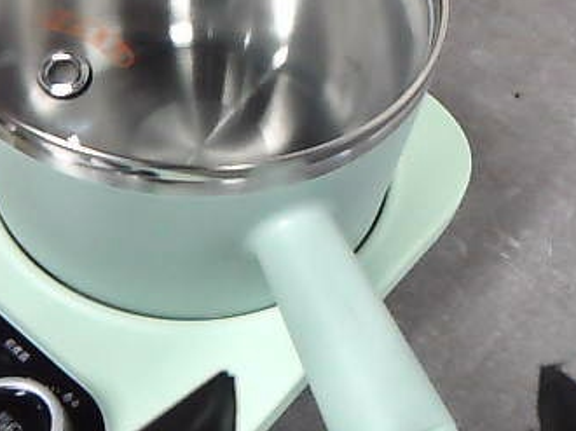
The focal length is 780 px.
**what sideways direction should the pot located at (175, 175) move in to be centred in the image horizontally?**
right

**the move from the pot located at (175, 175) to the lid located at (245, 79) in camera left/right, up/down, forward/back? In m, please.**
right by 0.011 m, then up by 0.031 m, then forward by 0.041 m

